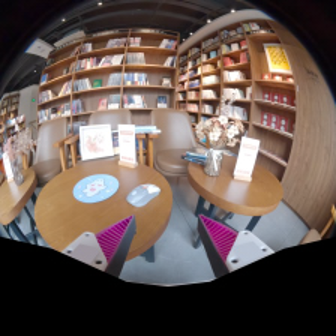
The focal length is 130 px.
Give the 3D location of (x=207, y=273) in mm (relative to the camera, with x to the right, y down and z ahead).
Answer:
(253, 678, 593)

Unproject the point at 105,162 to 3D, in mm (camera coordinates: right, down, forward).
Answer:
(-353, -27, 687)

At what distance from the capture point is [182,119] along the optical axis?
135.3cm

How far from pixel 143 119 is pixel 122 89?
701 mm

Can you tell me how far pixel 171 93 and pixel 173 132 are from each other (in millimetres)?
1224

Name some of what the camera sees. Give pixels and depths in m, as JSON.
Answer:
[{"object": "white card", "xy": [248, 158], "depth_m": 0.567}, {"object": "flower vase", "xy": [218, 138], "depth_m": 0.484}, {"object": "pale grey mouse", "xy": [143, 194], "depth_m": 0.418}, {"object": "round wooden table", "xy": [75, 225], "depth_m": 0.280}]

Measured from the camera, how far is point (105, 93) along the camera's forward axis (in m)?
1.821

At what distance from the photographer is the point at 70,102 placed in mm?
1458

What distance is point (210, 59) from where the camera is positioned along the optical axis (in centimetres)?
198.7

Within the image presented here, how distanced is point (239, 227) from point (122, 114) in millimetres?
1511

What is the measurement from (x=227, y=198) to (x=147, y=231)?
1.061ft

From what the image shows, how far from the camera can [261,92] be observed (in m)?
1.458

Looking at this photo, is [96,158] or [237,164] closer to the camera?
[237,164]

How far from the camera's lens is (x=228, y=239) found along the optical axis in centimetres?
9.2

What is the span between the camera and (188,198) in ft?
4.459

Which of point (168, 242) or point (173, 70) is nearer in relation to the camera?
point (168, 242)

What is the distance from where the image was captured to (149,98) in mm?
2092

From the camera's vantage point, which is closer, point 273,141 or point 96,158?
point 96,158
